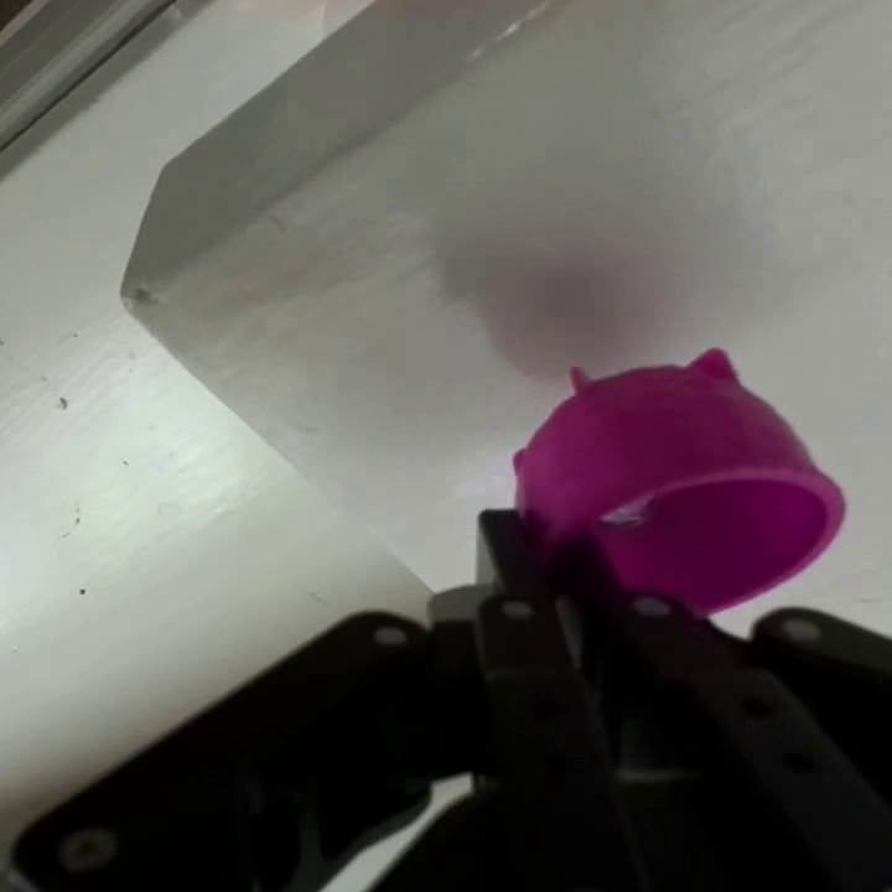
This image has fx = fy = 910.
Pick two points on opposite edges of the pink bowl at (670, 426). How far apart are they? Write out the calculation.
Actual size ≈ 5.7 cm
Edges: (572, 384), (760, 594)
Apparent size = √((760 − 572)² + (594 − 384)²) = 282 px
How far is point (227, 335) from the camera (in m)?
0.188
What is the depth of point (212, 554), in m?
0.552
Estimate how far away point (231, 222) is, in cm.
17.2
